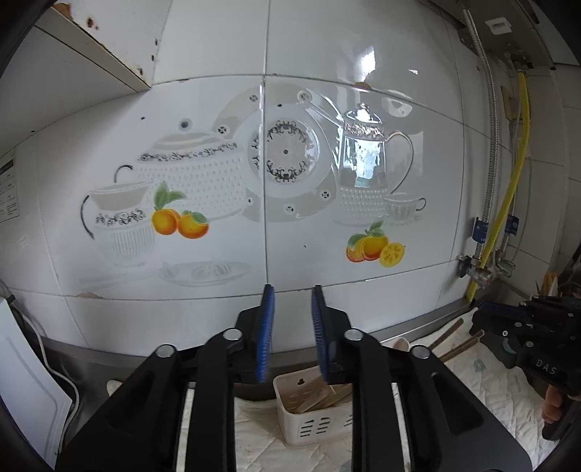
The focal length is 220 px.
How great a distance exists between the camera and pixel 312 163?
9.09 inches

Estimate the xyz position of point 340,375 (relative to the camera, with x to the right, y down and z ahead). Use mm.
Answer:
(17, 51, 68)

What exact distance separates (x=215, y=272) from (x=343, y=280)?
162 millimetres

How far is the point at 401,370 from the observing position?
0.218 ft

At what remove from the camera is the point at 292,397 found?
9.54 inches

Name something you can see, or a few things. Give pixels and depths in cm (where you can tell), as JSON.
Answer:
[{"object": "white utensil holder", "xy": [308, 424], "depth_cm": 19.2}, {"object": "white microwave", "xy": [21, 381]}]

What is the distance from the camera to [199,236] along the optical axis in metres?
0.225

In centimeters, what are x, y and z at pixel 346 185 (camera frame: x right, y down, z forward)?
(6.2, -5.7, 24.7)

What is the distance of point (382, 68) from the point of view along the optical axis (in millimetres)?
211

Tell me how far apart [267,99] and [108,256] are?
25.7cm

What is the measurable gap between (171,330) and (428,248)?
40.1 cm

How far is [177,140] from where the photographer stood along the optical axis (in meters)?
0.189

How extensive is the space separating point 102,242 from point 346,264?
30.8cm

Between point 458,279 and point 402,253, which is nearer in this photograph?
point 402,253

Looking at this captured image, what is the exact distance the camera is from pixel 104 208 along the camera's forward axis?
185 mm

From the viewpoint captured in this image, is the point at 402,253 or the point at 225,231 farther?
the point at 402,253

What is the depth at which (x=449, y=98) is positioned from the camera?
0.244 m

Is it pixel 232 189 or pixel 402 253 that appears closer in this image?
pixel 232 189
